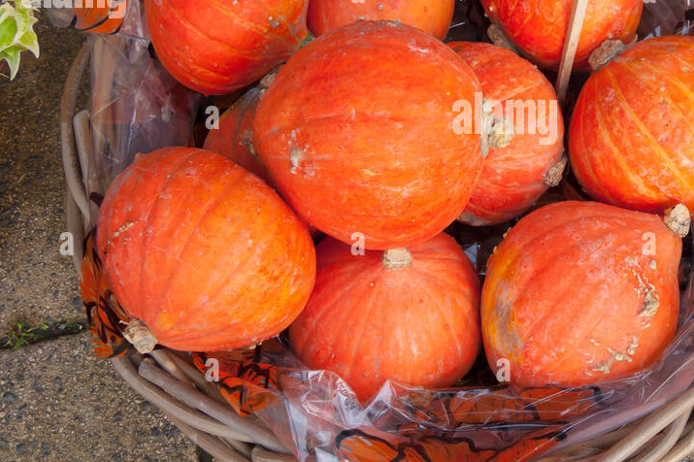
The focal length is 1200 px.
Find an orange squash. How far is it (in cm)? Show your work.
Position in the image: (373, 135)
Edges: (304, 47), (446, 226)
Size in the image = √((446 - 304)² + (226 - 47)²) = 228 px
Physical size ≈ 11.9 cm
Depth = focal length · physical size / size in the image = 1200 · 11.9 / 228 = 62.6 cm
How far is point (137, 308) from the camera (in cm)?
63.5
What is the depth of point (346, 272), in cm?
69.1
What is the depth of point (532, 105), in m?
0.697
